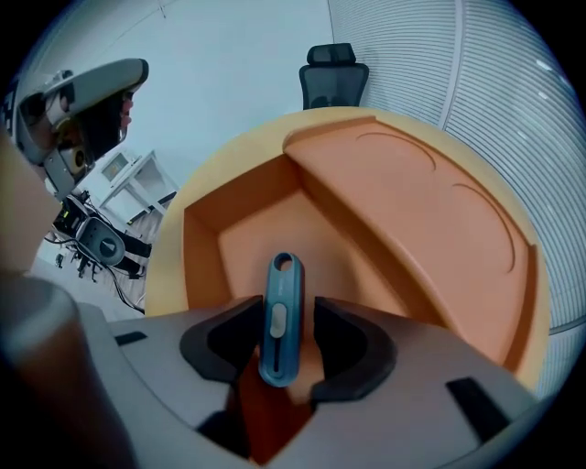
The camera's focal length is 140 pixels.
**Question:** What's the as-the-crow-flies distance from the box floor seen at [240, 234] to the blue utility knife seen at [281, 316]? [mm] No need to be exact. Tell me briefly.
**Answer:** My estimate is 108 mm.

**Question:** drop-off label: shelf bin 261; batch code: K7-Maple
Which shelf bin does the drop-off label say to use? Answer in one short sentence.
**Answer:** The label says to use shelf bin 261.

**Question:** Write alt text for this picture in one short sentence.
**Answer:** A robot gripper's dark fingertips close around a small blue tool above an open orange box on a round table.

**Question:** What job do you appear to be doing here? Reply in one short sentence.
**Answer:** I seem to be picking up a small cutter from an open box or putting it in.

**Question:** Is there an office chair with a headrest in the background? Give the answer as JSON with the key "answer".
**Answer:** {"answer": "yes"}

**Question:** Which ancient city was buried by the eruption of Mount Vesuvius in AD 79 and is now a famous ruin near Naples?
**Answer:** Pompeii

